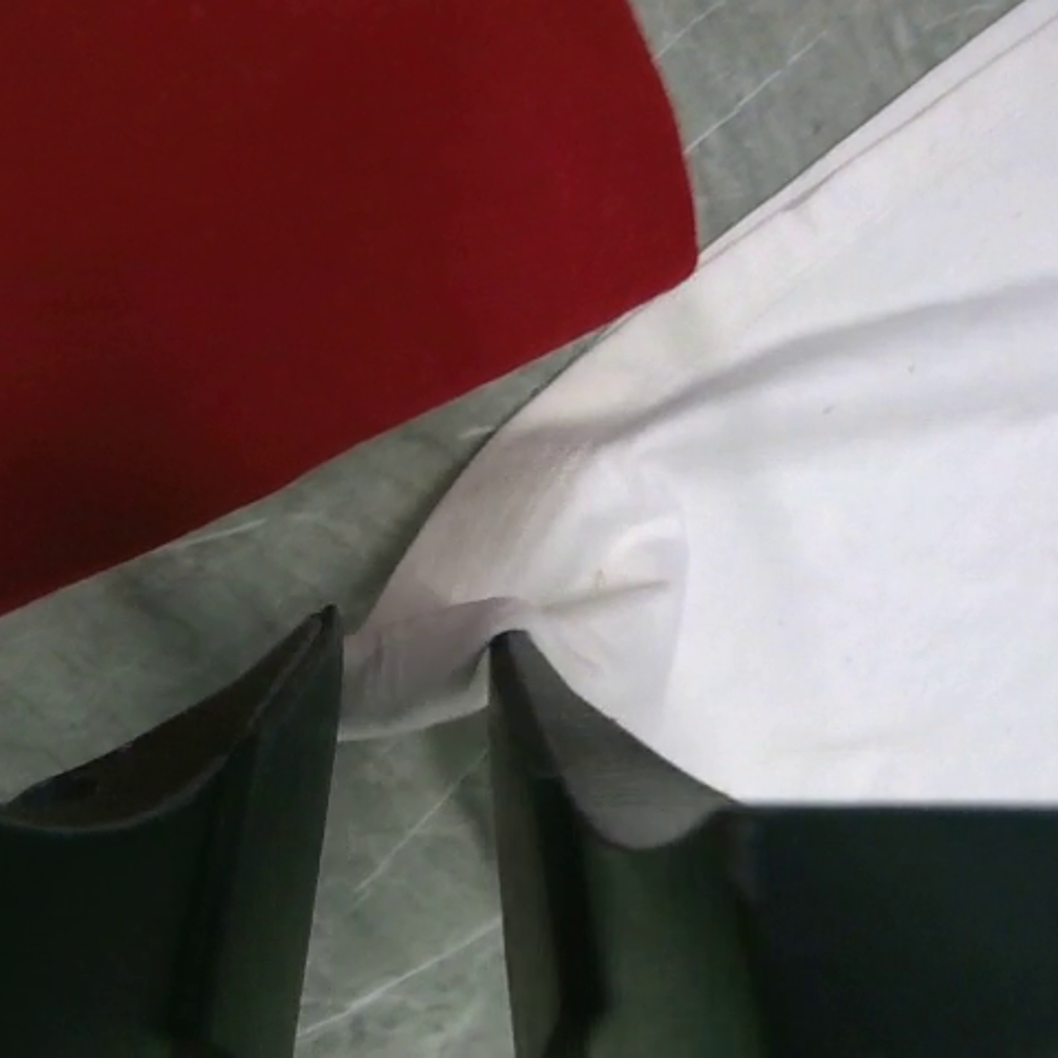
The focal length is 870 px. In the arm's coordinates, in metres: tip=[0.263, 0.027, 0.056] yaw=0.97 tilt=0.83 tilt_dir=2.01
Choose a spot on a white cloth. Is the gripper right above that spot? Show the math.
White cloth: at (821, 527)
Spot straight below the gripper: (321, 579)
Gap right in the picture ≈ 0.153 m
Gap up in the picture ≈ 0.001 m
Picture right, in the arm's axes = (cos(yaw), sin(yaw)) = (cos(0.97), sin(0.97)) = (0.565, 0.825)
Picture up, in the arm's axes = (-sin(yaw), cos(yaw)) = (-0.825, 0.565)
Move = gap right × picture right + gap up × picture up = 0.153 × (0.565, 0.825) + 0.001 × (-0.825, 0.565) = (0.086, 0.127) m
Target = tip + move = (0.263, 0.027) + (0.086, 0.127) = (0.349, 0.154) m
Length of the move = √(0.086² + 0.127²) = 0.153 m
Lined up (within 0.02 m)? 0.153 ≥ 0.02, so no
